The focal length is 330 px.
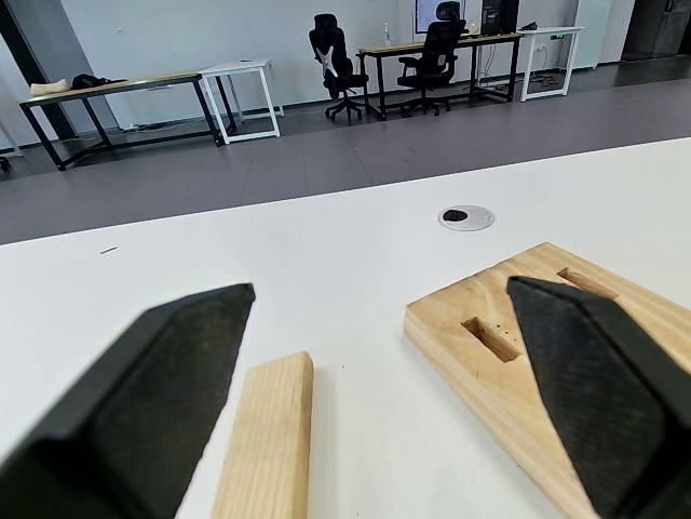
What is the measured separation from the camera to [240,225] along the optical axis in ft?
1.353

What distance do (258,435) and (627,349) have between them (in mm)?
169

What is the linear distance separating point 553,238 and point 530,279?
0.954 ft

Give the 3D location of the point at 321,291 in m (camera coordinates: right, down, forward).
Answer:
(-0.037, 0.014, 0.295)

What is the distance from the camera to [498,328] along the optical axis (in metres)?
0.205

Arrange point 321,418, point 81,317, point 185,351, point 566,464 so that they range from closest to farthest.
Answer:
point 185,351, point 566,464, point 321,418, point 81,317

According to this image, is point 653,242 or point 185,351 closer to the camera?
point 185,351

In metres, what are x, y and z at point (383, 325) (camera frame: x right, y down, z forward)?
(0.017, 0.039, 0.252)

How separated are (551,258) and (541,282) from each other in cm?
19.8

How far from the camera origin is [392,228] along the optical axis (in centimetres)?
37.5

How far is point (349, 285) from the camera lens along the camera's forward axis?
298 mm

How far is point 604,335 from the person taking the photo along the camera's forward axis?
0.060m

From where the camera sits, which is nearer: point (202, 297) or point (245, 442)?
point (202, 297)

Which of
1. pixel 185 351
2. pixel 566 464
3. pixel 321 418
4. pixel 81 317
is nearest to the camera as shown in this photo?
pixel 185 351

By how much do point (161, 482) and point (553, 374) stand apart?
83 millimetres

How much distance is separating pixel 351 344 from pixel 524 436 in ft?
0.397

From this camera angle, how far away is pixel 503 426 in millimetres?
171

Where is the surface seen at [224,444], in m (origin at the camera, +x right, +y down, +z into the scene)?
(-0.079, 0.096, 0.185)

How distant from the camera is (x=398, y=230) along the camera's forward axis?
0.369m

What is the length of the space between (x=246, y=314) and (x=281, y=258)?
0.851 feet

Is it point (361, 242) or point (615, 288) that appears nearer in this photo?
point (615, 288)

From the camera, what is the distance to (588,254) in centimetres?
30.9

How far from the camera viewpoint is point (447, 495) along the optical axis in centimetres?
16.0
